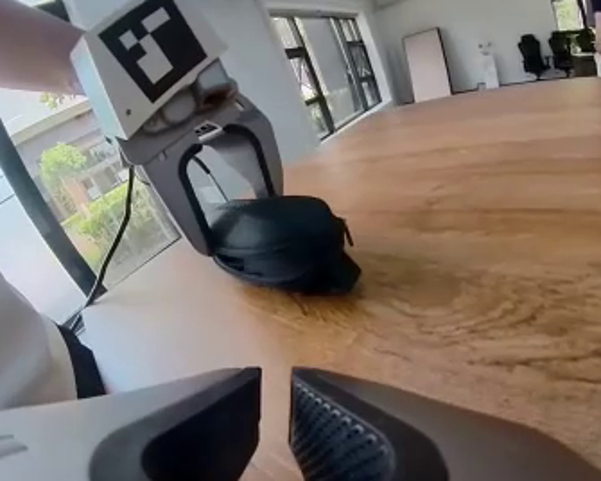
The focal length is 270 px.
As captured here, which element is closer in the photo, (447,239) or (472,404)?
(472,404)

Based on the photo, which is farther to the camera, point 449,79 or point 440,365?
point 449,79

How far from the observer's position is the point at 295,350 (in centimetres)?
16.4

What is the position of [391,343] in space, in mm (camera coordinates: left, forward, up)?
(-52, 144, -57)

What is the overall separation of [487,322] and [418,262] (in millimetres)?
68

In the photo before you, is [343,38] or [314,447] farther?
[343,38]

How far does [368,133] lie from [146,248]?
2587 millimetres

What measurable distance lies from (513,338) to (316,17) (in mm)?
5348

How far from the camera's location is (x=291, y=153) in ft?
11.086

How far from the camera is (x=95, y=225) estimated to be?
2217mm

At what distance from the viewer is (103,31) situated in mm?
106

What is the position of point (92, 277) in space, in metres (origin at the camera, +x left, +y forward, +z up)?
(1.884, 2.051, -0.345)

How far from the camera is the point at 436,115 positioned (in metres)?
0.529

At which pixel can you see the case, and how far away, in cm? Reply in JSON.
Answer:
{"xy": [277, 239], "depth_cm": 18.2}

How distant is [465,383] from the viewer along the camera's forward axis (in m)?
0.109

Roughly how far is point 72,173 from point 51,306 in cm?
128.0

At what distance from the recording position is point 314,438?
80mm

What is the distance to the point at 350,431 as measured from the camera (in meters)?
0.067
